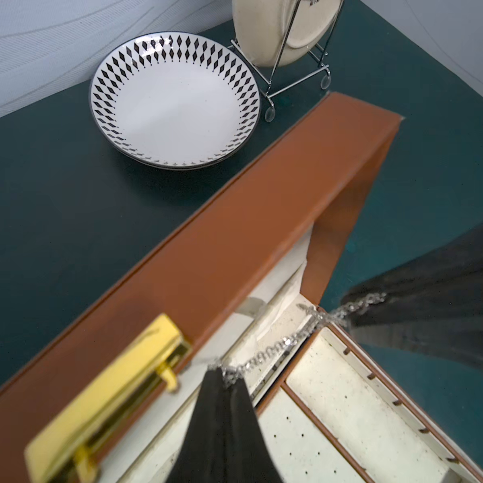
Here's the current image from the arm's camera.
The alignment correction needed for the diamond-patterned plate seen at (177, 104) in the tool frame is 64 millimetres to the left and 69 millimetres up.
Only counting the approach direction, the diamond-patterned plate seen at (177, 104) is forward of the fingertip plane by 339 millimetres.
